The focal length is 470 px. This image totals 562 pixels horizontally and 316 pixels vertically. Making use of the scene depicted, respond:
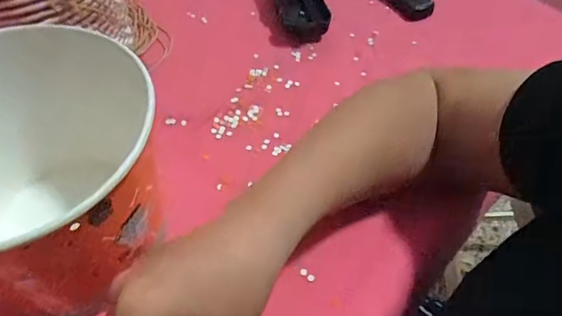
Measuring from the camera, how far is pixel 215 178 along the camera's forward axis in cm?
39.4

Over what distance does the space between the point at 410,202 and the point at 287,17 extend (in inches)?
10.97

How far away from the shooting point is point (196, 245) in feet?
0.79

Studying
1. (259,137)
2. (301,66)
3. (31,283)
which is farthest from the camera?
(301,66)

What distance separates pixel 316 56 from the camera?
0.50 metres

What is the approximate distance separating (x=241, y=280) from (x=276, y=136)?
0.21m

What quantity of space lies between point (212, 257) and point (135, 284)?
0.04 m

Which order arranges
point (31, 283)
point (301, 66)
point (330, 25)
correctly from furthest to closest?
point (330, 25), point (301, 66), point (31, 283)

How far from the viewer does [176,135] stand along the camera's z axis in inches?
16.40

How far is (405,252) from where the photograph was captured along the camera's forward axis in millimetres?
347

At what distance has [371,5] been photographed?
0.57 m

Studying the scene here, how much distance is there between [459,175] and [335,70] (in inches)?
7.30

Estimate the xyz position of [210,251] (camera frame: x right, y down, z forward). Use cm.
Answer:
(-3.7, 4.8, 24.1)

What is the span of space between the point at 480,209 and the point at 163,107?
28.0 cm

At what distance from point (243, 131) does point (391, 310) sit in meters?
0.20

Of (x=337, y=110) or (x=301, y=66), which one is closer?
(x=337, y=110)

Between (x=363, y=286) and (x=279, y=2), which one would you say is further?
(x=279, y=2)

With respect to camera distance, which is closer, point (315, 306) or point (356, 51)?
point (315, 306)

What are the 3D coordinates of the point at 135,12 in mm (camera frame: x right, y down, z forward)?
(-167, -167, 524)

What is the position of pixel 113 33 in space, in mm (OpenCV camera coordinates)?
(-163, -121, 442)

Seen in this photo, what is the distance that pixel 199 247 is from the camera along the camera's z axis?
0.787 feet

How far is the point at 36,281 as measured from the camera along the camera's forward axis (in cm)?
30.4

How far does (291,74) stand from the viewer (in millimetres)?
475
